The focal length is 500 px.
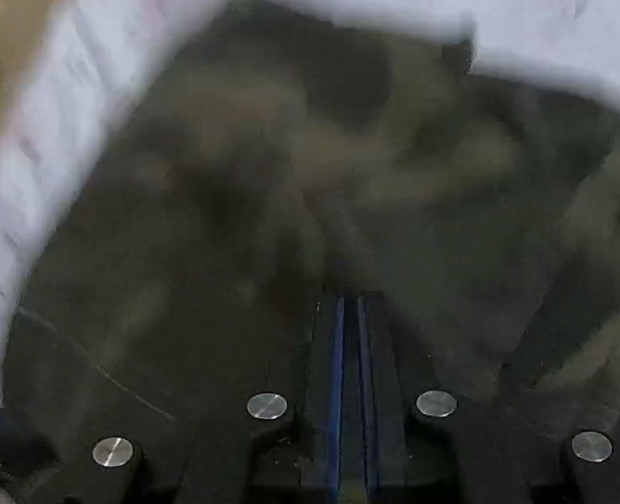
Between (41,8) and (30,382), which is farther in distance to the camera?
(41,8)

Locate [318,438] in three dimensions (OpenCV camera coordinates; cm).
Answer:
(0.1, 2.9, 7.4)

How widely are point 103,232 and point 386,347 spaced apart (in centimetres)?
16.3

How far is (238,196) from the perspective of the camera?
7.62 inches

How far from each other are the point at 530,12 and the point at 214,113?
0.508 ft

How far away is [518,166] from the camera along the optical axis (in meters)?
0.173

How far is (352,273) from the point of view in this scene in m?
0.175

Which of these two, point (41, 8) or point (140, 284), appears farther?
point (41, 8)

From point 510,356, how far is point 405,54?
0.133 metres

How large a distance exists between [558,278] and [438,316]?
44 mm

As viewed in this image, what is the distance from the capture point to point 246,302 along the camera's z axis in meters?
0.179

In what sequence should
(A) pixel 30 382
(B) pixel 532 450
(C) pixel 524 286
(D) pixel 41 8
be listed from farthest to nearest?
1. (D) pixel 41 8
2. (A) pixel 30 382
3. (C) pixel 524 286
4. (B) pixel 532 450

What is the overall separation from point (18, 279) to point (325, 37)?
20.2 centimetres

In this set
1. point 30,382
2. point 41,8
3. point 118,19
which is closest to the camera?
point 30,382

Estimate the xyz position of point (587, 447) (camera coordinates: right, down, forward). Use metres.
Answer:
(0.040, 0.031, 0.063)

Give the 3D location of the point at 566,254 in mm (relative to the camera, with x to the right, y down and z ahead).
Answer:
(88, 3, 158)

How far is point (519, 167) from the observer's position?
17.3cm

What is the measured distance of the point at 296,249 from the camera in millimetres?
181

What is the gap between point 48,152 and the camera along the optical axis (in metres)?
0.253

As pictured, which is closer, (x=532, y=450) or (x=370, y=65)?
(x=532, y=450)

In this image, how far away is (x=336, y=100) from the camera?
20.1 cm

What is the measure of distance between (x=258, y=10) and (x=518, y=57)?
13.3 cm

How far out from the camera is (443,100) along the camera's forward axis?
192mm
